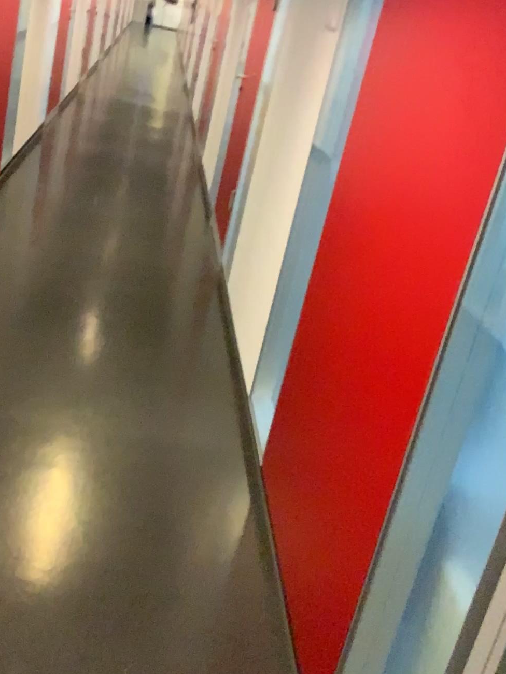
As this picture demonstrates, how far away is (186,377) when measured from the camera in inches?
138

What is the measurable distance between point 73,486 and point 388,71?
157cm

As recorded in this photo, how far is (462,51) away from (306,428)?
3.52 ft

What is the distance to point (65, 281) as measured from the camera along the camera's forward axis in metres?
4.21

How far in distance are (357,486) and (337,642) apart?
324mm

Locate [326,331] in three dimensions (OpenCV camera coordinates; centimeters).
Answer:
(20, -2, 225)

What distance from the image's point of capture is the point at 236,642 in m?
2.17

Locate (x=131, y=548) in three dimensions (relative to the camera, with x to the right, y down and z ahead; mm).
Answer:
(-351, 610, 2420)

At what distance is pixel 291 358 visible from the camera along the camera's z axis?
2.54 metres

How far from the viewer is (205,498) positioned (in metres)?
2.73

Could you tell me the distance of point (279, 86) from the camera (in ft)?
11.2

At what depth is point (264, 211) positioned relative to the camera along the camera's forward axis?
3.36 metres

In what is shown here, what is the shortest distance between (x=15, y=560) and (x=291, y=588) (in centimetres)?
75

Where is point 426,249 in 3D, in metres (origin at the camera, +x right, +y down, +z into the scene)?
(0.34, -0.17, 1.61)

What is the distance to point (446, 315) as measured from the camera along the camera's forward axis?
58.1 inches

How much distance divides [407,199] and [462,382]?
44 centimetres

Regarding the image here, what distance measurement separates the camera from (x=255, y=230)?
11.0 ft
